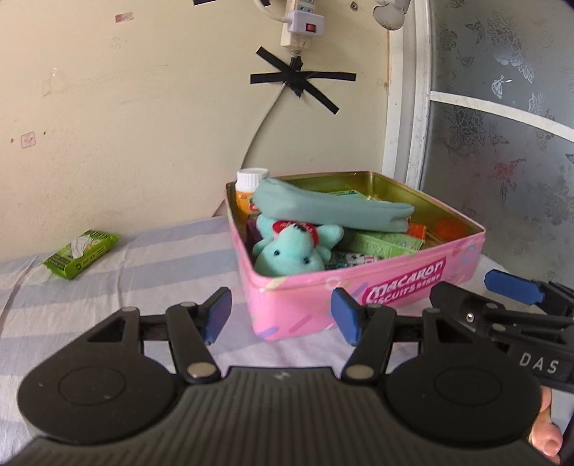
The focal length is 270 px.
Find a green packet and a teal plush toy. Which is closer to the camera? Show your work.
Green packet: pixel (76, 256), depth ≈ 32.5 cm
Teal plush toy: pixel (291, 248), depth ≈ 24.9 cm
Depths: 24.9 < 32.5
Answer: teal plush toy
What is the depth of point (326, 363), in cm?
21.3
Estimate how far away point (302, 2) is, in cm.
34.7
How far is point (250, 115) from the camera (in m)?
0.455
